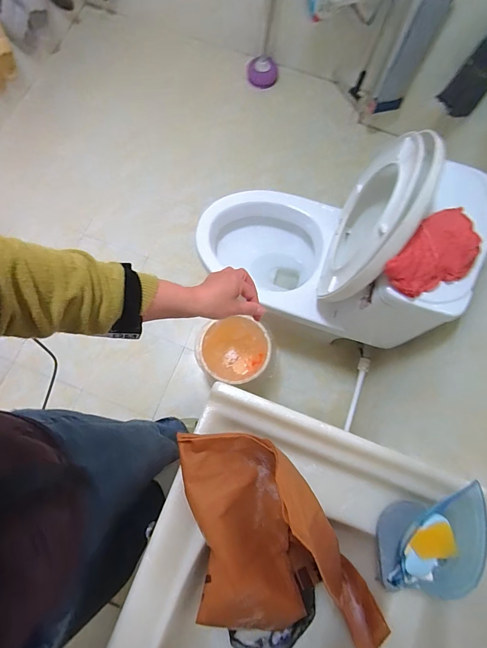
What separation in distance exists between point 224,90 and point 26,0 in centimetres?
93.0

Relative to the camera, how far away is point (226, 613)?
454 millimetres

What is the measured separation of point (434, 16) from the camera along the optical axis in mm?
1161

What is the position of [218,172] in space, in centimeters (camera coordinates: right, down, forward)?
(-12.3, -74.8, 169.6)

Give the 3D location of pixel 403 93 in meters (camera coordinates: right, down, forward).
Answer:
(0.651, -0.940, 1.411)

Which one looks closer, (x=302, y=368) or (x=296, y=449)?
(x=296, y=449)

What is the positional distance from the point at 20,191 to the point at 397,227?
169.8 cm

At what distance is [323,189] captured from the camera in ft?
5.260

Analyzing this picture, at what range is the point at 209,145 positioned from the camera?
171.7 centimetres

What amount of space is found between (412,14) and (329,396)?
4.448 ft

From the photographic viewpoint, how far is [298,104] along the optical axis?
1712mm

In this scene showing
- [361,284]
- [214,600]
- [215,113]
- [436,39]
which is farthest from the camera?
[215,113]

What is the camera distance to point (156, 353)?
1.393 meters

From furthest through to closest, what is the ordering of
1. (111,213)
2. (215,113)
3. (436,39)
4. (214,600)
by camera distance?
(215,113) → (111,213) → (436,39) → (214,600)

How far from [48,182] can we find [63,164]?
0.108 m

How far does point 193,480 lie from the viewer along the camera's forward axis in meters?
0.428

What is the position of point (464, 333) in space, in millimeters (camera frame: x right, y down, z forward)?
(497, 23, 761)

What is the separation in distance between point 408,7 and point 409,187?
1.085 m

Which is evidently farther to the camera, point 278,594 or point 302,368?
point 302,368

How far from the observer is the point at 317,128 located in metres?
1.679

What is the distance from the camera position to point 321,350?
1.339 metres

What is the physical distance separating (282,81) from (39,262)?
6.126 feet

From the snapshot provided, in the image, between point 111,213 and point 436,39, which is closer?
point 436,39
